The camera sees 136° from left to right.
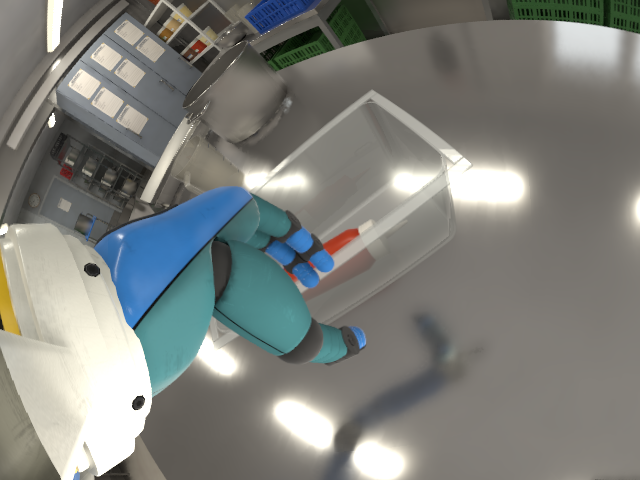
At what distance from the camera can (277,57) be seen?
157.0cm

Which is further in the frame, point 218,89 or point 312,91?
point 312,91

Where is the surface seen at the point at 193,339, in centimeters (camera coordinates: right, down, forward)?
(-3.4, 2.7, 6.4)

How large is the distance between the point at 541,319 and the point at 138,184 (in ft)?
17.572

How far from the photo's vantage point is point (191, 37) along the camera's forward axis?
91.81 inches

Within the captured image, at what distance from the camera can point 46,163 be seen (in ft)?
11.254

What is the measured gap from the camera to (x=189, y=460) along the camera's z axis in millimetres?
417

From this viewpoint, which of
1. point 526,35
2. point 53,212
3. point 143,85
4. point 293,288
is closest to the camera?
point 293,288

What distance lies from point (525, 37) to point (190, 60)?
3.232 meters

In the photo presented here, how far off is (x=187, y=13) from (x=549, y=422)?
315.4cm

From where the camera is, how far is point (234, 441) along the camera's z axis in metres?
0.382

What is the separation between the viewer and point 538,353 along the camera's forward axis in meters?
0.214

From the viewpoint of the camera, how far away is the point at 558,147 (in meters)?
0.269

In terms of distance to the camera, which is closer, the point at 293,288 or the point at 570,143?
the point at 293,288

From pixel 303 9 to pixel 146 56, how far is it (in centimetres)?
185.2

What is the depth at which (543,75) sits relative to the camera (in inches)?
12.06

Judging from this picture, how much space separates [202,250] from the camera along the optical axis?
0.074m

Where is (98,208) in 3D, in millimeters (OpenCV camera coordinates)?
(-4958, -705, 4590)

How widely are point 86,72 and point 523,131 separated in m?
2.981

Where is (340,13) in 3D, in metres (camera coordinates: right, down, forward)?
(0.149, -1.642, 1.470)

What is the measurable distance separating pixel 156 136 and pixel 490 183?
277.0 centimetres

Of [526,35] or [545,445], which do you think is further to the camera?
[526,35]

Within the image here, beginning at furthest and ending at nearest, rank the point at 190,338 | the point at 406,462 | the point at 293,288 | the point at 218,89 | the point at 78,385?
the point at 218,89 → the point at 406,462 → the point at 293,288 → the point at 190,338 → the point at 78,385
